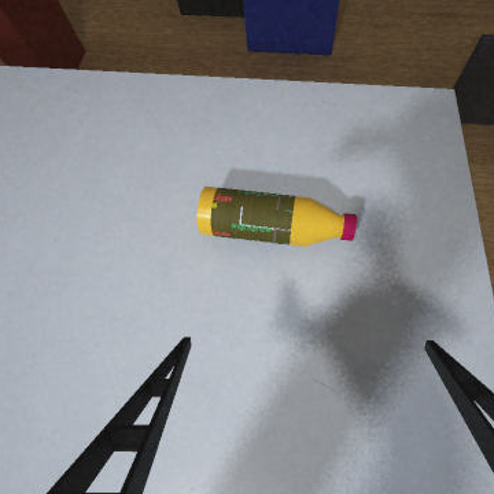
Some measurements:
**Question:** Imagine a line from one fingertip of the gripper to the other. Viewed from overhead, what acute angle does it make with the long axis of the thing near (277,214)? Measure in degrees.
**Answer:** 7°

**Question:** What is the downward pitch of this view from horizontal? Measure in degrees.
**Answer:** 65°

